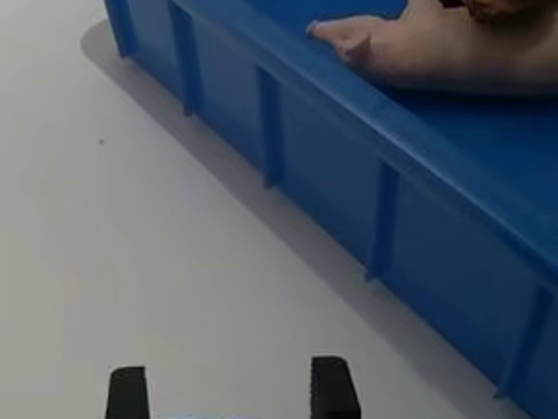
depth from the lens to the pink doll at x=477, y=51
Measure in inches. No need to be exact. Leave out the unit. 10
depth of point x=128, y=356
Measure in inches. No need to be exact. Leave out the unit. 9
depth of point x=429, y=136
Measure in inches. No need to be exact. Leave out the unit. 6
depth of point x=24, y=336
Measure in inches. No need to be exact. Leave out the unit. 9
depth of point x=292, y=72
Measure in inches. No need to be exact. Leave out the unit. 7
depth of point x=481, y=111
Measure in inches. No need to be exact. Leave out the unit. 10
